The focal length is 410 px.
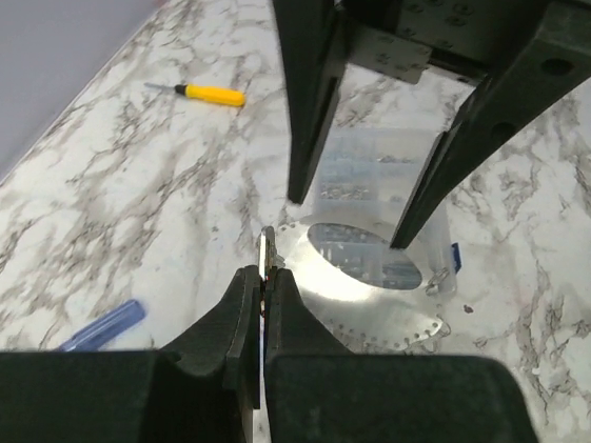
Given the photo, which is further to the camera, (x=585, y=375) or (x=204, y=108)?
(x=204, y=108)

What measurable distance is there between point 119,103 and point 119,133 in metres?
0.058

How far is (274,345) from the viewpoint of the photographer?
0.079 m

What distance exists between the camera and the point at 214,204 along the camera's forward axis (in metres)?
0.481

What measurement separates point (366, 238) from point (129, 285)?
252 mm

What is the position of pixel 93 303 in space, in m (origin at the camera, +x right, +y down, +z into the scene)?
(-0.210, 0.085, 0.420)

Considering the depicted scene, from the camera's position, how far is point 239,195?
0.487m

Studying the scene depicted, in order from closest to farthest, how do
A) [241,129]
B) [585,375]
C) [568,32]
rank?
1. [568,32]
2. [585,375]
3. [241,129]

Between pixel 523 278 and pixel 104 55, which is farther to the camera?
pixel 104 55

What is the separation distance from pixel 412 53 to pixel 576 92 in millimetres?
522

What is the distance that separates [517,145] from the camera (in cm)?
51.5

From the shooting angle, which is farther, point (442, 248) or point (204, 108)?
point (204, 108)

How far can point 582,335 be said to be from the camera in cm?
39.2

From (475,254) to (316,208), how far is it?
17.7 centimetres

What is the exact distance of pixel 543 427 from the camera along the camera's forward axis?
1.152 feet

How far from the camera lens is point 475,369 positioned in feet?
0.107

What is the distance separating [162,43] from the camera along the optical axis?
646 mm

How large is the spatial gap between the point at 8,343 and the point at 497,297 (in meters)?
0.490

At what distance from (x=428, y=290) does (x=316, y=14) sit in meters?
0.296

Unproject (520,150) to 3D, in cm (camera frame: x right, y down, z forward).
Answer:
(27.7, -8.7, 51.1)

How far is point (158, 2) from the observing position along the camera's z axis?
0.698m

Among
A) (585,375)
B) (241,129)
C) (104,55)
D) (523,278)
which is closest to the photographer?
(585,375)

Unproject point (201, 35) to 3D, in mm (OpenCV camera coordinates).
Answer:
(-149, -297, 653)
